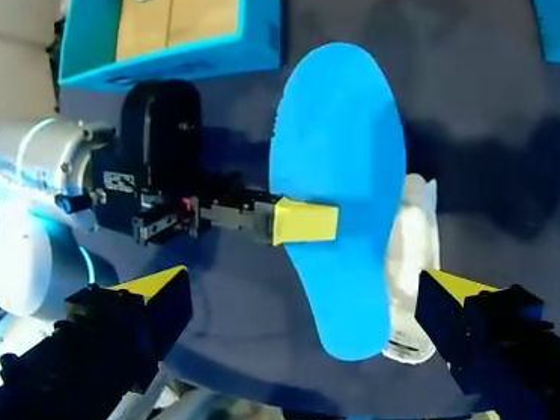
depth from camera for the point at (x=371, y=297)

The point at (x=371, y=297) has a depth from the camera of 8.6 inches.

Does the point at (x=426, y=205) sit beyond the 7 inches mark from the camera? Reply YES or NO.

YES

depth from camera for the point at (x=199, y=381)

The camera sees the point at (x=199, y=381) at a depth of 24.9 inches.

In terms of depth, which comes first from the camera: the point at (x=371, y=304) or the point at (x=261, y=107)?

Of the point at (x=371, y=304) and the point at (x=261, y=107), the one in front from the camera's view is the point at (x=371, y=304).

